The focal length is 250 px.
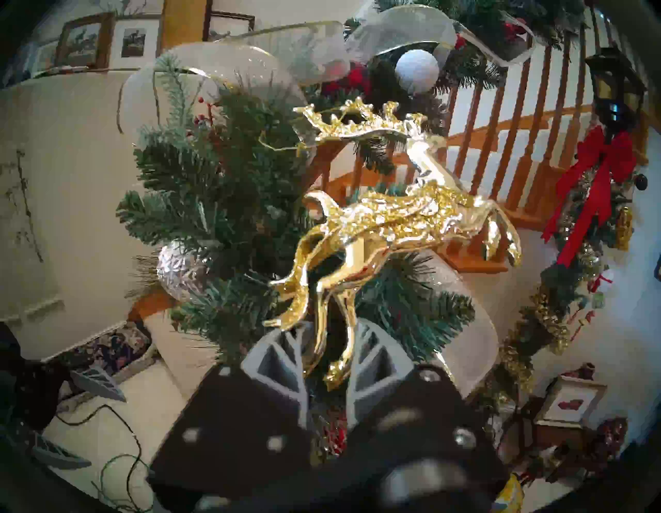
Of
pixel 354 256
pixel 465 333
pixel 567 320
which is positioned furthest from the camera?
pixel 567 320

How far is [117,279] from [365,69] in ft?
5.265

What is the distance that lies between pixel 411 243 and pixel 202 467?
10.4cm

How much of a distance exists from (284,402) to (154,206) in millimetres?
195

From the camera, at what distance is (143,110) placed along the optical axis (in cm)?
24.5

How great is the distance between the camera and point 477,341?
0.688 ft

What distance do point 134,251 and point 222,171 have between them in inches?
56.73

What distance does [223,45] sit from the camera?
0.214 metres

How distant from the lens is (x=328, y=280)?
0.103 metres

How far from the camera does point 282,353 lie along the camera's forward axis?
84 mm

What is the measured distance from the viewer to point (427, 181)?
4.53 inches

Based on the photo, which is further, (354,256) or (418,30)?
(418,30)

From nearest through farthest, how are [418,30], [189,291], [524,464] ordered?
[189,291] < [418,30] < [524,464]

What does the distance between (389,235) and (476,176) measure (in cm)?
83.8

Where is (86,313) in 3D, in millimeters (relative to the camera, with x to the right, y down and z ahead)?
(-1339, 334, 1182)

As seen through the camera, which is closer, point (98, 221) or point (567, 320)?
point (567, 320)

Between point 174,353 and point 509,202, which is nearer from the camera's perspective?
point 509,202

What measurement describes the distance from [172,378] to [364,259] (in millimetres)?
1616

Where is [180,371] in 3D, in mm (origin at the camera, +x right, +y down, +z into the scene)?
(-760, 615, 1219)

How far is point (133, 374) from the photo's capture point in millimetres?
1235

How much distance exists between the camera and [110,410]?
39.86 inches

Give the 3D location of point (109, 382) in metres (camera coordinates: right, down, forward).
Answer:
(-0.227, 0.135, 0.219)

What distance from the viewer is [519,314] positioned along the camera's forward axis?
888 mm
